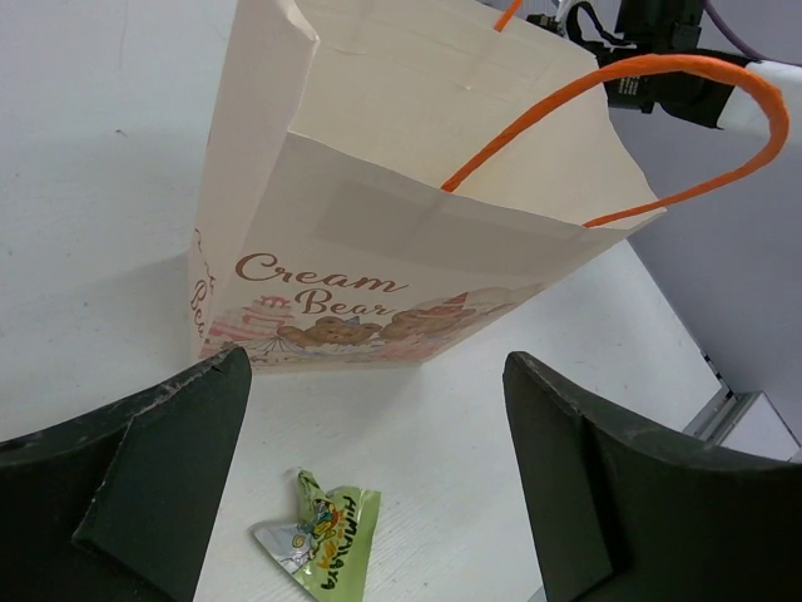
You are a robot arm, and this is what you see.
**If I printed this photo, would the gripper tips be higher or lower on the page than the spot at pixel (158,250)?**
lower

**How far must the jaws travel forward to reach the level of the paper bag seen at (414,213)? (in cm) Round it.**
7 centimetres

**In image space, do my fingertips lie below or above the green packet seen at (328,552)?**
above

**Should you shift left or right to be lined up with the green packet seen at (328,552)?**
left

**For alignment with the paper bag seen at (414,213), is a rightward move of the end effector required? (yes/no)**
yes

